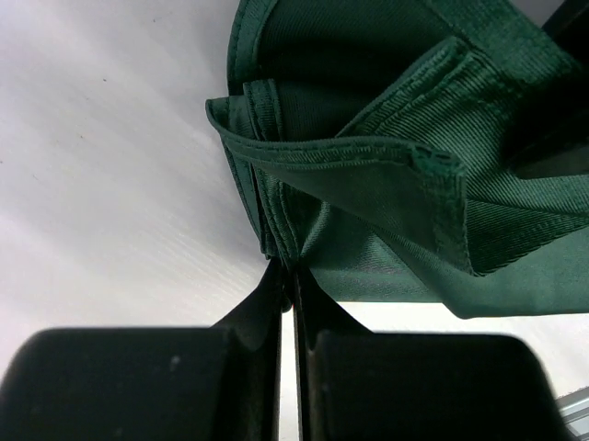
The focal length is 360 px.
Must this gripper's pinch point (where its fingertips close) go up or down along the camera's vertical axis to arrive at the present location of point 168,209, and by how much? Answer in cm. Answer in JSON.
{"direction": "up", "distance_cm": 2.3}

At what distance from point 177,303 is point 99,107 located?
3.49 inches

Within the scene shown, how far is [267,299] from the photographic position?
0.325 ft

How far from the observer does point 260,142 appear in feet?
0.283

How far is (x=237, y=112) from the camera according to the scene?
0.317 ft

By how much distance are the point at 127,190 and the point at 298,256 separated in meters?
0.068

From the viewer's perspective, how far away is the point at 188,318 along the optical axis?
6.65 inches

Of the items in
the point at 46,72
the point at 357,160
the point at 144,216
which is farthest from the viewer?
the point at 144,216

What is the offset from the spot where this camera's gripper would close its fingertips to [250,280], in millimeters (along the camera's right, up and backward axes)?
(-16, -7, -7)

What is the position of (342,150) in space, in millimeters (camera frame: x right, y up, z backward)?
(10, 16, -79)

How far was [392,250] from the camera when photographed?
0.447 feet

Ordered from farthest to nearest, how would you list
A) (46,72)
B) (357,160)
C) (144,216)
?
1. (144,216)
2. (46,72)
3. (357,160)

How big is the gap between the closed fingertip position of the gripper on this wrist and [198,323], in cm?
5.7

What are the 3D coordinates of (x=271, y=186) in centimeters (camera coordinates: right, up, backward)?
(-0.7, 1.1, -11.4)

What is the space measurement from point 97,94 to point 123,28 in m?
0.022

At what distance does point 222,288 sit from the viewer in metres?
0.159

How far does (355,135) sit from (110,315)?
146 millimetres

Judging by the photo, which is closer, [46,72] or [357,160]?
[357,160]

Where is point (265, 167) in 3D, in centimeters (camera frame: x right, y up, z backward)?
(-0.8, 1.4, -9.2)

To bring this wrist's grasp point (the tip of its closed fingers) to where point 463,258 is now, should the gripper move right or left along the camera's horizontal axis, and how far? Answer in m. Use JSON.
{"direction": "right", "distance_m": 0.050}

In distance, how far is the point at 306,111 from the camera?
9.3cm

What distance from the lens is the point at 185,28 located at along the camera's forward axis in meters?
0.103

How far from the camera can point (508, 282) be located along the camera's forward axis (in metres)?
0.141

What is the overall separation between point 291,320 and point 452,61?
67 millimetres

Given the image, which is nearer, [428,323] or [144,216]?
[144,216]

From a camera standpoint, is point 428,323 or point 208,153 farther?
point 428,323

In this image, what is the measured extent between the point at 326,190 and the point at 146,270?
97 millimetres
